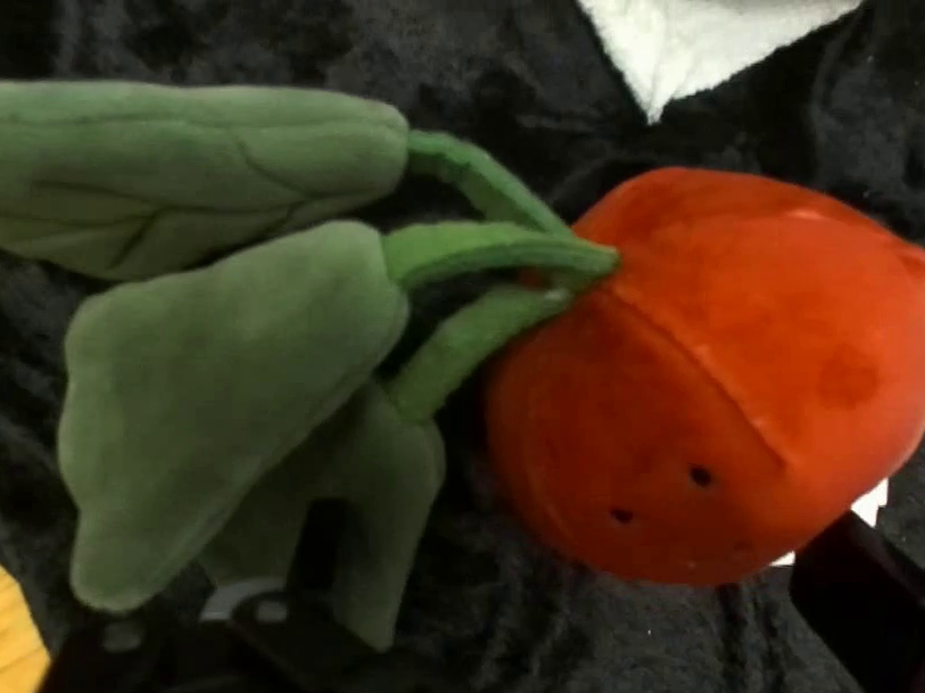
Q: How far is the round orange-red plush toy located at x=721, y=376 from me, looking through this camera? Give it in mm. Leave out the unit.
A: 130
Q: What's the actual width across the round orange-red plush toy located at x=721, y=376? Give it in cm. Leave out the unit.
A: 5.6
